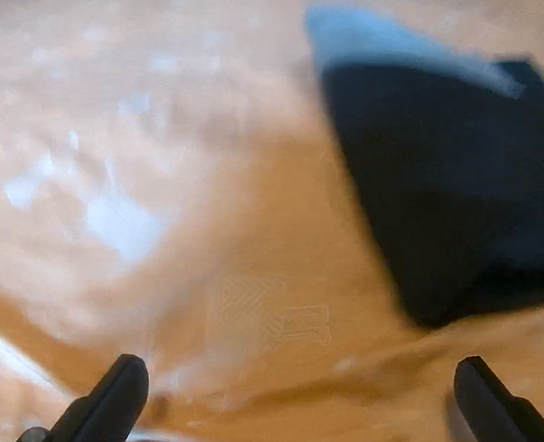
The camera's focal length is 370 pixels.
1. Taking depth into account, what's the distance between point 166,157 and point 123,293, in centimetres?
It comes to 8.6 cm.
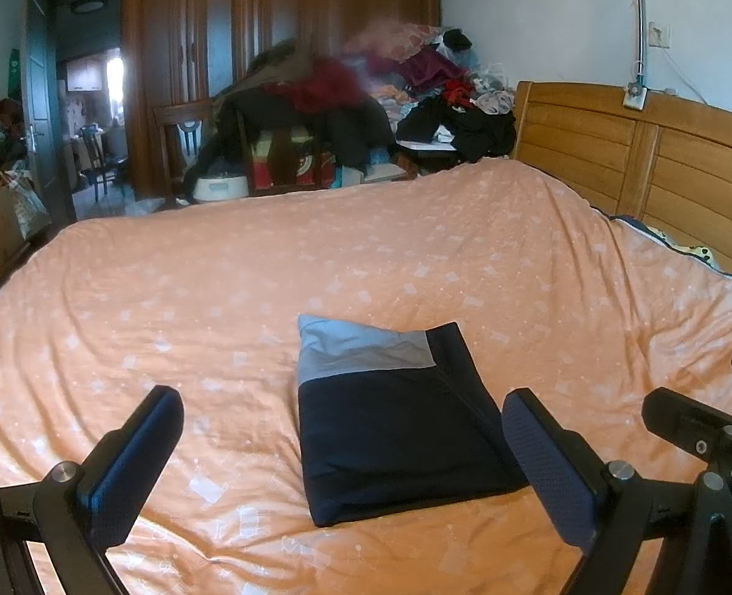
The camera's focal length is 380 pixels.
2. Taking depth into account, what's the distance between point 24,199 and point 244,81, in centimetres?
It comes to 146.1 cm.
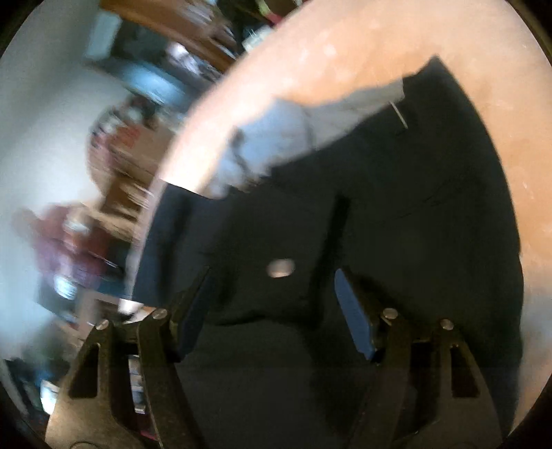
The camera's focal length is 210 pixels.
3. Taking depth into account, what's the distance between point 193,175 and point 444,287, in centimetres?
It comes to 55.2 cm.
